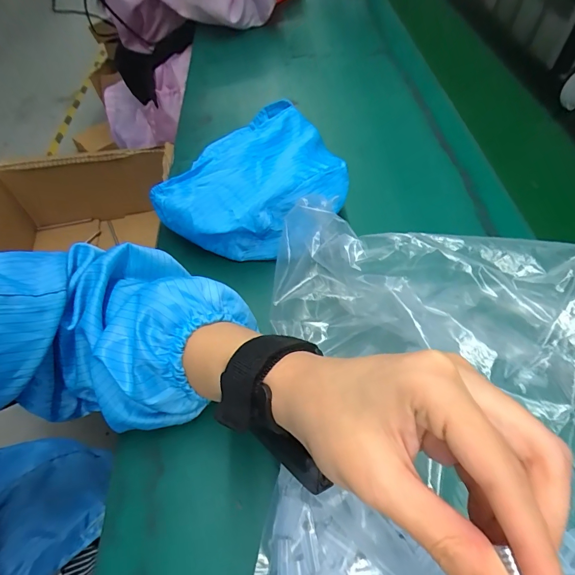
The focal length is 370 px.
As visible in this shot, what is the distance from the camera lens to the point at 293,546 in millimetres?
219

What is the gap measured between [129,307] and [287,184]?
0.555ft

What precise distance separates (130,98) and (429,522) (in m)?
1.164

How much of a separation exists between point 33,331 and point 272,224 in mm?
201

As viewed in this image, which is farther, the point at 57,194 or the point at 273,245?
the point at 57,194

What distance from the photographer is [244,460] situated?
26.0 cm

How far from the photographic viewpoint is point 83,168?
2.283 feet

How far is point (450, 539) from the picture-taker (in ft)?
0.407

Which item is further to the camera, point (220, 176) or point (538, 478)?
point (220, 176)

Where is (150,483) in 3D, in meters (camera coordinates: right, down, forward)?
(-0.095, 0.136, 0.255)

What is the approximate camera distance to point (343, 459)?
14.8 centimetres

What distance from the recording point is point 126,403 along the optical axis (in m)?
0.238

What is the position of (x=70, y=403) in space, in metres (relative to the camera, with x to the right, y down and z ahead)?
(-0.161, 0.086, 0.273)

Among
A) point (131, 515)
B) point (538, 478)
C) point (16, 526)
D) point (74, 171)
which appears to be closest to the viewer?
point (538, 478)

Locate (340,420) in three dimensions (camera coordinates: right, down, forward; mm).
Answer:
(22, 55, 153)

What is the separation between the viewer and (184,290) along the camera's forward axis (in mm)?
241

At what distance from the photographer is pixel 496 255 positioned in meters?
0.234

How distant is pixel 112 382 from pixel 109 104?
1.217 m

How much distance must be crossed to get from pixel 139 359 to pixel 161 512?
0.111 m

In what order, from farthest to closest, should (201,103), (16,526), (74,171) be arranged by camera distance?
(74,171) → (201,103) → (16,526)

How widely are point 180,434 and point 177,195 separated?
8.28 inches

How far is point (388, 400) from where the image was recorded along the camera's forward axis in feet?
0.462

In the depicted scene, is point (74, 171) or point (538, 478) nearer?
point (538, 478)
